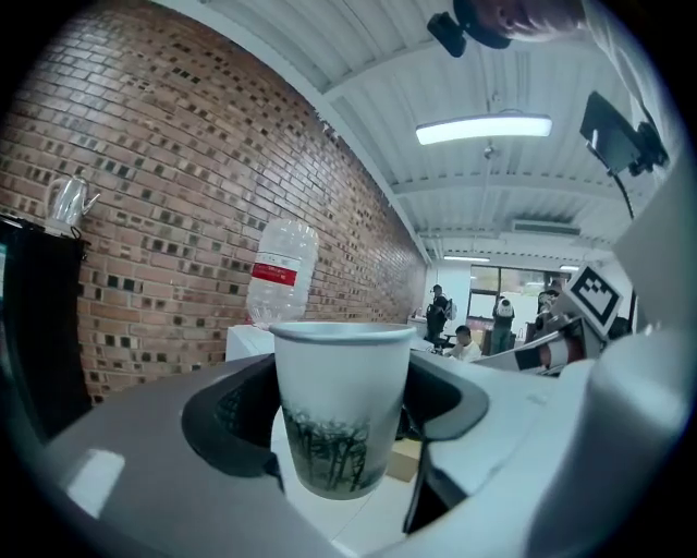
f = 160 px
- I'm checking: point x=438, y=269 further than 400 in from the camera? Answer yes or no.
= No
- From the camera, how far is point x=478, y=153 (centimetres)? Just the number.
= 133.6
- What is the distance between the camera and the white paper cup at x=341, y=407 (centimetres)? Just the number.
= 5.8
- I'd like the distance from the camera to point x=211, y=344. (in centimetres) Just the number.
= 63.7
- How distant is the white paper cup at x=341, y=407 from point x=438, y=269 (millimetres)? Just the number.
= 5377
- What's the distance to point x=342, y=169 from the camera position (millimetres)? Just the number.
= 1298
